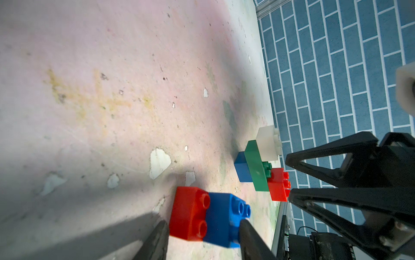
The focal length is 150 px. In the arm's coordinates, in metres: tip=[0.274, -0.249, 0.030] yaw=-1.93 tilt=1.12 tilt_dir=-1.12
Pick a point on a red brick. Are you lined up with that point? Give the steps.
Red brick: pixel (190, 214)
Spot straight below the gripper: (202, 221)
Offset right in the picture ≈ -0.010 m
Offset up in the picture ≈ 0.006 m
Picture right, in the arm's axes = (cos(yaw), sin(yaw)) = (cos(-1.93), sin(-1.93)) = (-0.352, -0.936)
Picture up, in the arm's axes = (-sin(yaw), cos(yaw)) = (0.936, -0.352)
Move = offset right · picture right + offset up · picture up = -0.010 · (-0.352, -0.936) + 0.006 · (0.936, -0.352) = (0.009, 0.007) m
Goal = tip + move = (0.274, -0.249) + (0.009, 0.007) = (0.283, -0.242) m
Length of the move = √(0.009² + 0.007²) = 0.011 m
Lined up (within 0.02 m)? 0.011 < 0.02, so yes
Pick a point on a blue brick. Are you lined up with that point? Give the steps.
Blue brick: pixel (222, 218)
Spot straight below the gripper: (202, 221)
Offset right in the picture ≈ 0.004 m
Offset up in the picture ≈ 0.003 m
Picture right, in the arm's axes = (cos(yaw), sin(yaw)) = (cos(-1.93), sin(-1.93)) = (-0.352, -0.936)
Picture up, in the arm's axes = (-sin(yaw), cos(yaw)) = (0.936, -0.352)
Move = offset right · picture right + offset up · picture up = 0.004 · (-0.352, -0.936) + 0.003 · (0.936, -0.352) = (0.001, -0.005) m
Goal = tip + move = (0.274, -0.249) + (0.001, -0.005) = (0.275, -0.254) m
Length of the move = √(0.001² + (-0.005)²) = 0.005 m
Lined up (within 0.02 m)? 0.005 < 0.02, so yes
